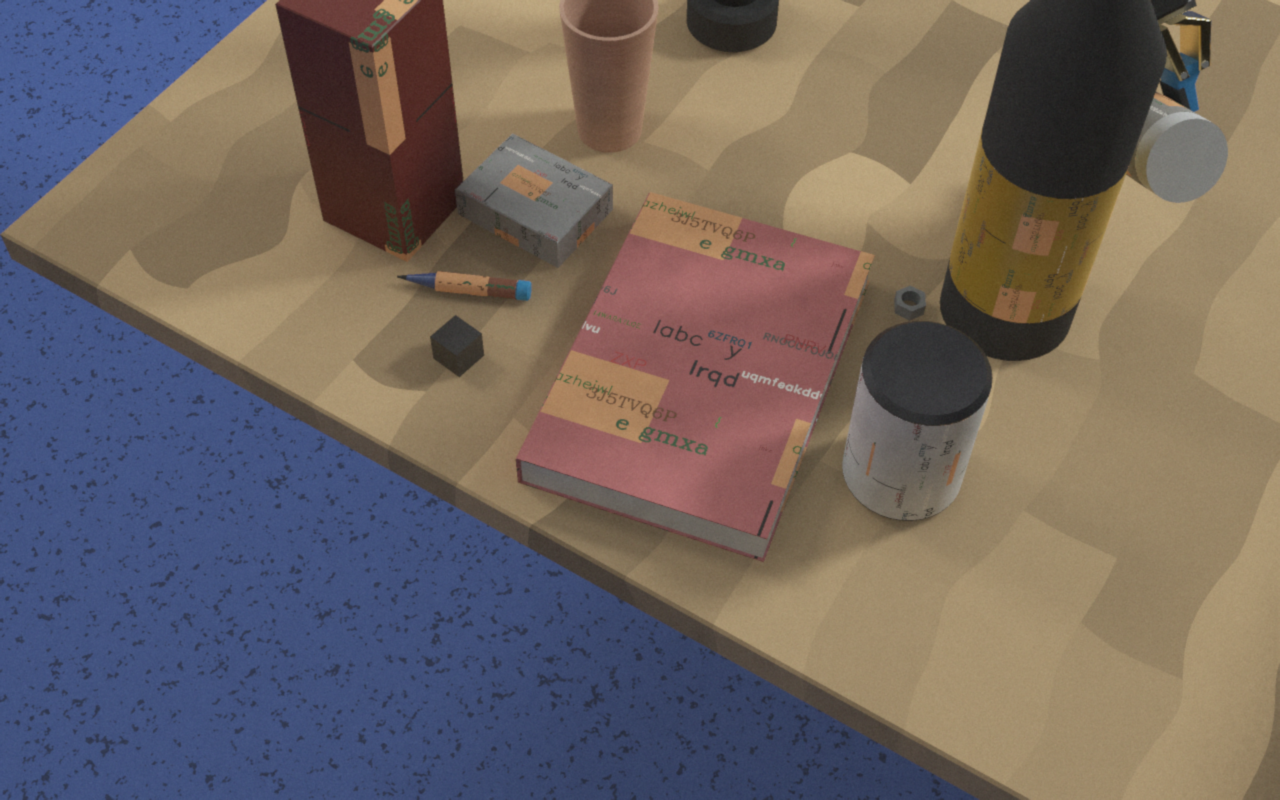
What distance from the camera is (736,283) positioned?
3.488 ft

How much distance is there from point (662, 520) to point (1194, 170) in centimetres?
39.1

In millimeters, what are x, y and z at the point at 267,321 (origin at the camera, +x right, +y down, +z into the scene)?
(-247, -52, 1076)

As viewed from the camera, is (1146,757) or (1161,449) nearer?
(1146,757)

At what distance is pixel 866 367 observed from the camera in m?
0.923

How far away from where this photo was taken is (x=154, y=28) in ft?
7.245

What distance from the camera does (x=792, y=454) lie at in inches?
38.79

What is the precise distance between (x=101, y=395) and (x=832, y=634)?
1168 mm

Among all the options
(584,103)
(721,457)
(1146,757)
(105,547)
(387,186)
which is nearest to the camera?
(1146,757)

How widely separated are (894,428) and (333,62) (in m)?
0.401

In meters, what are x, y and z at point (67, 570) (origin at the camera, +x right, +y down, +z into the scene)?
(-0.605, 0.180, 1.718)

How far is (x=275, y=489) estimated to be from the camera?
1.779 metres

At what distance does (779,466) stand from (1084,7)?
31.4 cm

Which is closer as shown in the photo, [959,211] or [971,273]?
[971,273]

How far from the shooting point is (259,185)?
1.147 meters

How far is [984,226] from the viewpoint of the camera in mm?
986

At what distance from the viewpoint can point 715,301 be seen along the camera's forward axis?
3.459 feet
